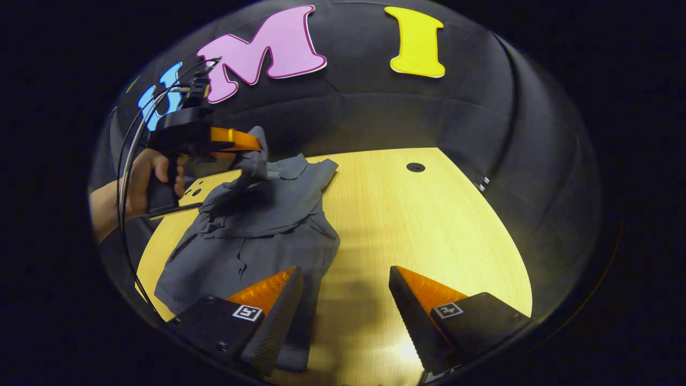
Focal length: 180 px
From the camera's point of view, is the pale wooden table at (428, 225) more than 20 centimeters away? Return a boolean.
True
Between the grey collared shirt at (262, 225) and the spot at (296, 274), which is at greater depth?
The grey collared shirt at (262, 225)
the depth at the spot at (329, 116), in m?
0.441 meters
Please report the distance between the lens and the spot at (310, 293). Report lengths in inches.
8.7 inches
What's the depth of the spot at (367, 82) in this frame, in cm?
34.9 centimeters
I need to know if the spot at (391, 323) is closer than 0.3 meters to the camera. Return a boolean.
True
